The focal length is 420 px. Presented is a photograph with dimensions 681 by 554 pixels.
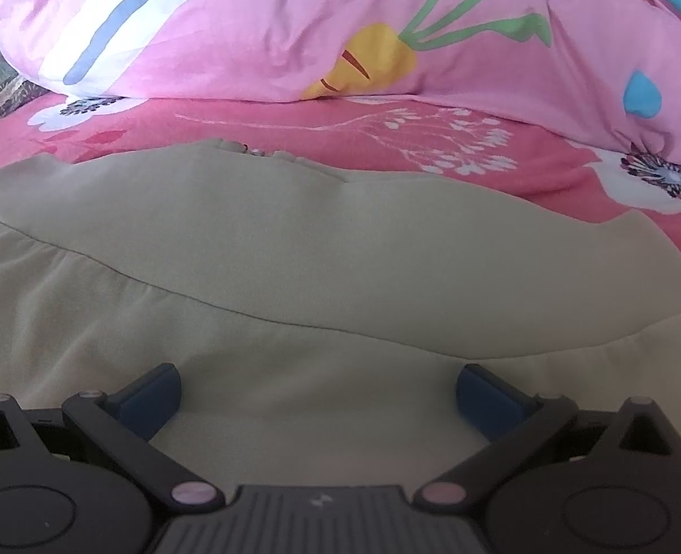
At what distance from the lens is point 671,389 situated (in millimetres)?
107

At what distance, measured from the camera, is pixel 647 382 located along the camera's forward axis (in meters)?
0.112

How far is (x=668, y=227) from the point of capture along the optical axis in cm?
22.8

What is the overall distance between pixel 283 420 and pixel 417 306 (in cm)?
5.4

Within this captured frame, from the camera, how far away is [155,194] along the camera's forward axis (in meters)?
0.170

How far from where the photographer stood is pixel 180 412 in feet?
0.379

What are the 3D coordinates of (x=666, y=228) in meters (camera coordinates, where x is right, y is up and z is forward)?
(0.225, 0.032, 0.226)

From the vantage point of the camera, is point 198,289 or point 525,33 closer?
point 198,289

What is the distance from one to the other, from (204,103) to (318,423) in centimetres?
43.8

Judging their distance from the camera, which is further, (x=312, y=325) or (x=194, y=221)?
(x=194, y=221)

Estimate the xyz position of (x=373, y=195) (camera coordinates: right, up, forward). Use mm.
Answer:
(13, 31, 161)

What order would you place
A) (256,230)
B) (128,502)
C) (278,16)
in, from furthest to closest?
(278,16) > (256,230) > (128,502)

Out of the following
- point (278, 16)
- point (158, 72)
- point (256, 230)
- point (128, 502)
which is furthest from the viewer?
point (158, 72)

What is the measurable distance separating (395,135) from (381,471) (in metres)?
0.289

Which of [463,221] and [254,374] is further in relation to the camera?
[463,221]

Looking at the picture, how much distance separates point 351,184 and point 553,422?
11.9 cm

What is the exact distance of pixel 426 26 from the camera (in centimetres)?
33.4

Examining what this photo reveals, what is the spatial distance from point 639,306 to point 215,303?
0.539 feet

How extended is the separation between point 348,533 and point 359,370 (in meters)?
0.074

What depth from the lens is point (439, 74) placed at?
37.0 cm

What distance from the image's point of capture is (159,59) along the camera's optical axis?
0.422 metres

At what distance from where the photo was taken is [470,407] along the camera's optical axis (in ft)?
0.374

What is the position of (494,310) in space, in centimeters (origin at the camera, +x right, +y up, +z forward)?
(5.2, -1.1, 13.6)
